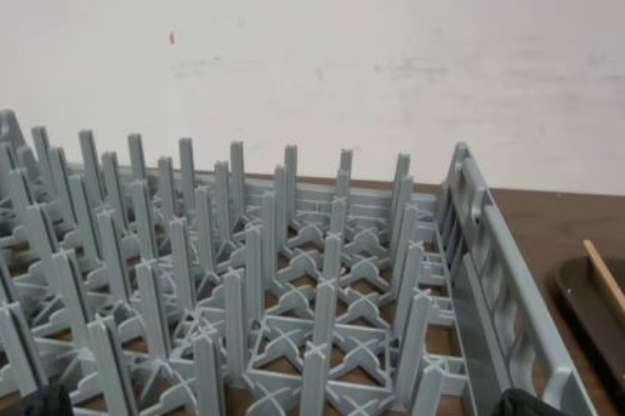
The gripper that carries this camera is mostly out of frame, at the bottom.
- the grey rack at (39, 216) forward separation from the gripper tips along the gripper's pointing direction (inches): 9
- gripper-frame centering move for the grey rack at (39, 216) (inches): left by 7; down by 2
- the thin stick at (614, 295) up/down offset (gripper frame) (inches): down by 5
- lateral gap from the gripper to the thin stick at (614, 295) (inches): right by 11
